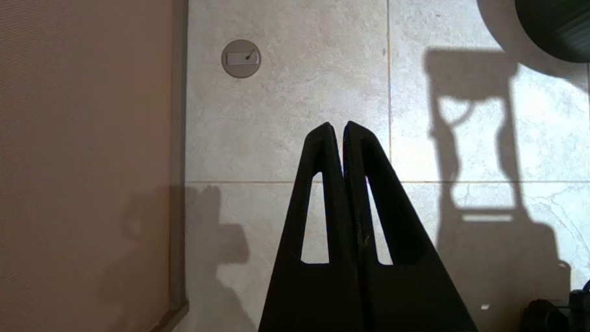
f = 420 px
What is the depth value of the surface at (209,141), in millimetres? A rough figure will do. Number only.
623
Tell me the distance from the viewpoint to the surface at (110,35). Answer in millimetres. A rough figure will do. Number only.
407
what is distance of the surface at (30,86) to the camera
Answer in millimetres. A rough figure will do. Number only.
301
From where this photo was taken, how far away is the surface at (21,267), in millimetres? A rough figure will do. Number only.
301
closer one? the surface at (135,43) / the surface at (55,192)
surface at (55,192)
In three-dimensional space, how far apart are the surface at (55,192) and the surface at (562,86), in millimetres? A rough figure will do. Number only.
675
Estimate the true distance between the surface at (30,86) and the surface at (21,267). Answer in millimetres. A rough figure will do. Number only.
130
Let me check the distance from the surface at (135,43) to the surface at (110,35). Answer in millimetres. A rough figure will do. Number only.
54
